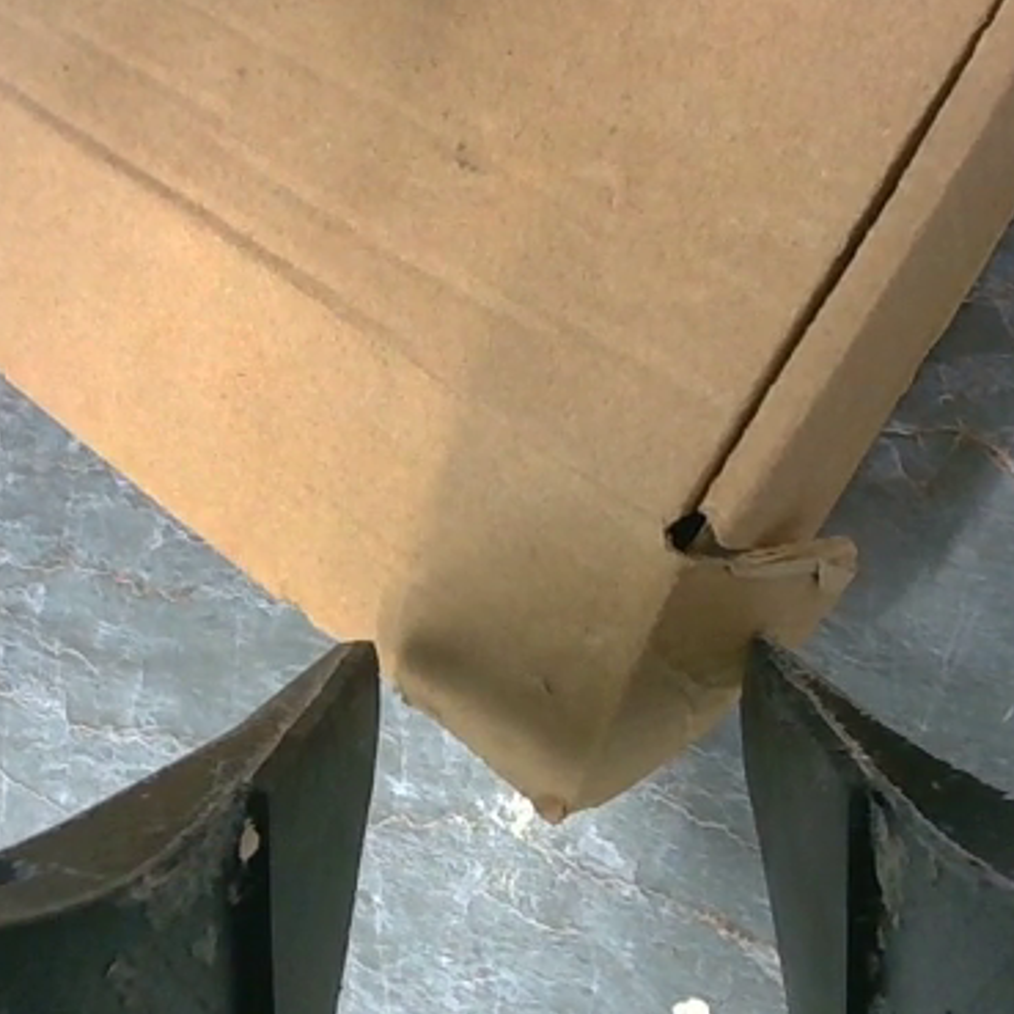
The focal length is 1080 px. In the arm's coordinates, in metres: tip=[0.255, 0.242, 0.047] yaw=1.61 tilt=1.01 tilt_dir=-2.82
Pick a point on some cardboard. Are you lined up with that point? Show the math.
Cardboard: pixel (496, 243)
Going straight down, the gripper lands at: (556, 671)
Gap right in the image ≈ 0.003 m
Gap up in the image ≈ 0.054 m
Image right, in the arm's axes = (cos(yaw), sin(yaw)) = (cos(1.61), sin(1.61)) = (-0.039, 0.999)
Image up, in the arm's axes = (-sin(yaw), cos(yaw)) = (-0.999, -0.039)
Move = gap right × image right + gap up × image up = 0.003 × (-0.039, 0.999) + 0.054 × (-0.999, -0.039) = (-0.054, 0.001) m
New position = tip + move = (0.255, 0.242) + (-0.054, 0.001) = (0.201, 0.243) m
Length of the move = √((-0.054)² + 0.001²) = 0.054 m
Lined up (within 0.02 m)? 0.054 ≥ 0.02, so no
